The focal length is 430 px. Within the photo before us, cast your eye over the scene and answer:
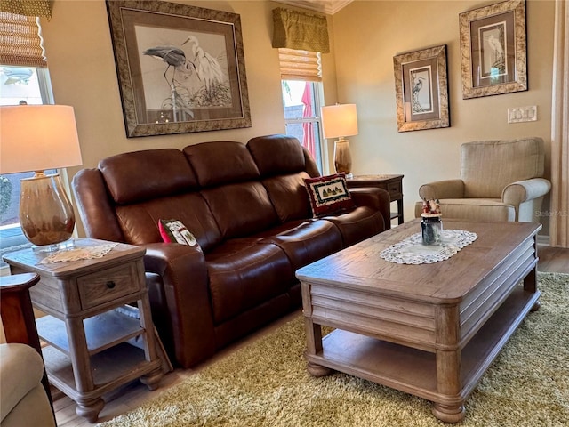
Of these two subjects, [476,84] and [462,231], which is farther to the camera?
[476,84]

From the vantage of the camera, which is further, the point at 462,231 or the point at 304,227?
the point at 304,227

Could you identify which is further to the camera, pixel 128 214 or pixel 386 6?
pixel 386 6

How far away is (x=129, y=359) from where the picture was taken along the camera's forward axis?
2.05m

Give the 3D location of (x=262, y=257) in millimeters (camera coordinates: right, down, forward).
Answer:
(-121, 245, 2410)

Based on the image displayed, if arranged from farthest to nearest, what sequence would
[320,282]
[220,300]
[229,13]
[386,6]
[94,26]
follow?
[386,6] > [229,13] > [94,26] > [220,300] > [320,282]

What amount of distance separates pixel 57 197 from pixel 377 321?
154 cm

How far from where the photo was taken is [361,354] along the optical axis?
186 cm

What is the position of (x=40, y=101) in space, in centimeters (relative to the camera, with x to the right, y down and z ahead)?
(-150, -69, 265)

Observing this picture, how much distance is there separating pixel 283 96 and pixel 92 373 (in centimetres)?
313

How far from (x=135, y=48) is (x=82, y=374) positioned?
7.27 ft

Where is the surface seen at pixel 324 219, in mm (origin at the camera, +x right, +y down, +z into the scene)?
(290, 41, 3098)

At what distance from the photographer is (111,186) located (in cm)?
255

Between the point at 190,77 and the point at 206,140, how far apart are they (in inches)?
19.4

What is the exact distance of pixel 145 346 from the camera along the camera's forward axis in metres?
2.00

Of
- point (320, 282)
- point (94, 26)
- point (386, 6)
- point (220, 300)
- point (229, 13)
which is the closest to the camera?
point (320, 282)

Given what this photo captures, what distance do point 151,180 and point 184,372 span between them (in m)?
1.20

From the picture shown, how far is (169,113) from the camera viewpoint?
10.6ft

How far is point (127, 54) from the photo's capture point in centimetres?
298

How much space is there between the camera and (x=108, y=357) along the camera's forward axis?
2.11 meters

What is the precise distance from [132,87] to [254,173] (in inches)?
41.7

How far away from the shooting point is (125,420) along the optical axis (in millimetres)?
1756

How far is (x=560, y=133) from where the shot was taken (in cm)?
335
